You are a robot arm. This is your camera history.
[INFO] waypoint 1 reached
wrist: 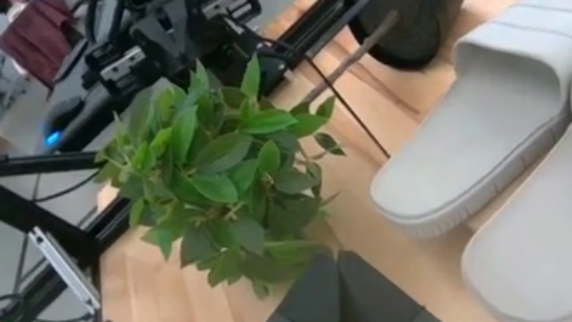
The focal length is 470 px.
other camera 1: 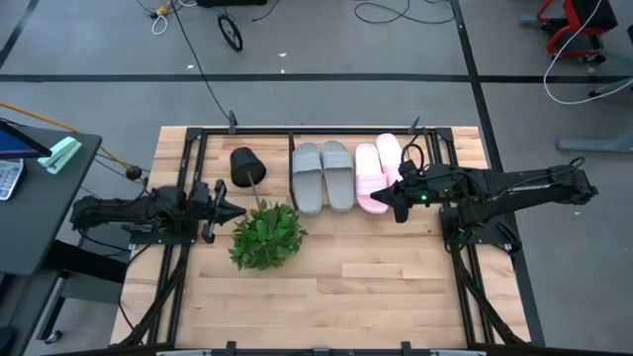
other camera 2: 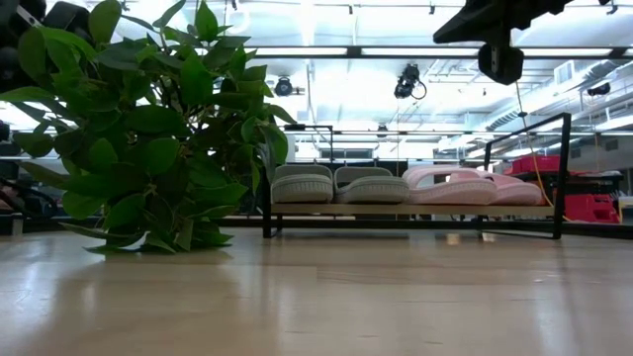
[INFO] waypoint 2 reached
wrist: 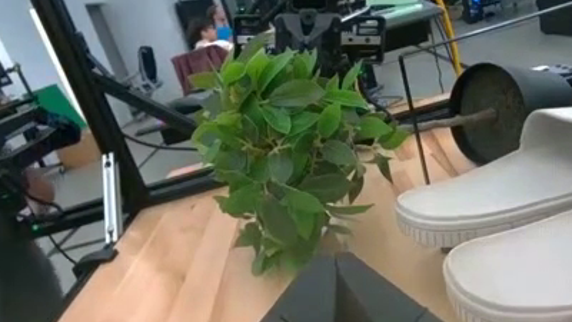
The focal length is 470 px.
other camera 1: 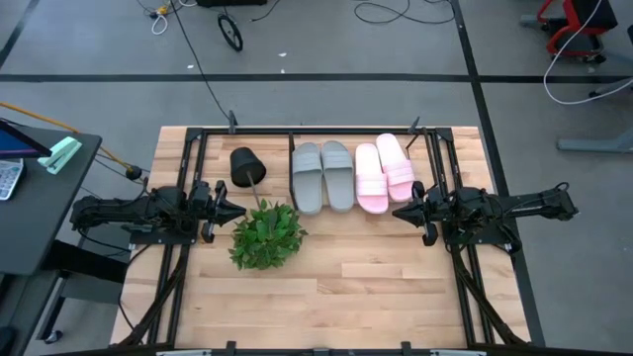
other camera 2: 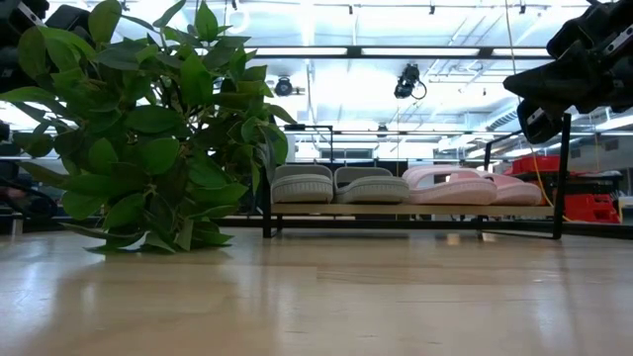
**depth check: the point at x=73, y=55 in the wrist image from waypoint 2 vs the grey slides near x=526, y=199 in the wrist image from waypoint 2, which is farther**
point at x=73, y=55 in the wrist image from waypoint 2

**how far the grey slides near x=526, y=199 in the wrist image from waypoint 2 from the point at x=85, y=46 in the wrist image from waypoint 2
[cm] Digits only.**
65.9

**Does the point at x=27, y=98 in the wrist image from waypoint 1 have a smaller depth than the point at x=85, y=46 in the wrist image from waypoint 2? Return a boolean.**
false

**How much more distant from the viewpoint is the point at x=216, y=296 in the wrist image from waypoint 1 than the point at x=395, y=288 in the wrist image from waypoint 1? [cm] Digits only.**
43.1

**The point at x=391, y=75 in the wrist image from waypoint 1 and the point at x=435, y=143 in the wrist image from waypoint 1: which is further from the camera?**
point at x=391, y=75 in the wrist image from waypoint 1

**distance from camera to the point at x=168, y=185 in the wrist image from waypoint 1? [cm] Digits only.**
33.6

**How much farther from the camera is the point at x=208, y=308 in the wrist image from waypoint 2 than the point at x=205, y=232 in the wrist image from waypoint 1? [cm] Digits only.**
10.2

